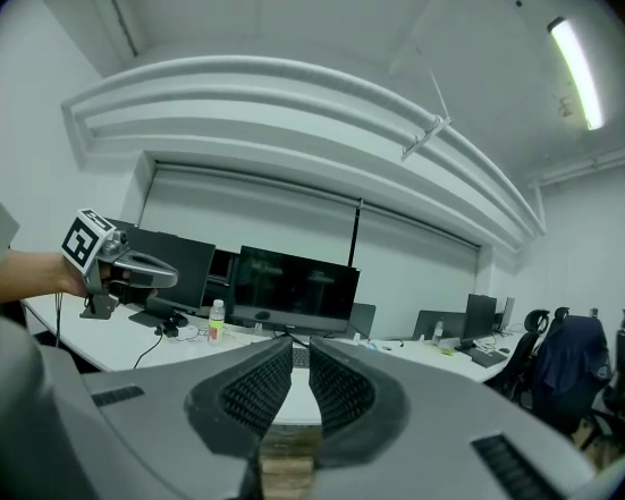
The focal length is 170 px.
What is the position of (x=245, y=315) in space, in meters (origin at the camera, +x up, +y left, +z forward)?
(-0.321, 0.324, 0.764)

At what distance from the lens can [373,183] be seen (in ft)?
3.87

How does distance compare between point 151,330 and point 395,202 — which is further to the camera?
point 395,202

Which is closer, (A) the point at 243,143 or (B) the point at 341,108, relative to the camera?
(B) the point at 341,108

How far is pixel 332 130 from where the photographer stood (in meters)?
1.01

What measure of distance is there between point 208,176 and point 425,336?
2.11 meters

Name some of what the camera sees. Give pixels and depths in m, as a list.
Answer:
- small bottle (214, 321): 0.615 m

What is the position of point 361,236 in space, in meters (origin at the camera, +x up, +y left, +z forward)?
(0.110, -0.395, 1.361)

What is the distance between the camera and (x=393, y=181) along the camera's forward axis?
1.26 metres

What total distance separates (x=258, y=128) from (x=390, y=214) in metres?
1.22

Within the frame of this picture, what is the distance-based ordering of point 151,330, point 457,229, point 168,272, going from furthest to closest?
1. point 457,229
2. point 151,330
3. point 168,272

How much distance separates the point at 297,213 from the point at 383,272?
33.79 inches

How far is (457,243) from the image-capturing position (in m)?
1.61

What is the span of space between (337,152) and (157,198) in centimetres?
142.6

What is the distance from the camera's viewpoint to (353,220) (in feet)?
4.46

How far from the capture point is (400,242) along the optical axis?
144.0 cm

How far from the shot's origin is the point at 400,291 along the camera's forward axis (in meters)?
1.41

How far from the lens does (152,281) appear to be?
0.659ft
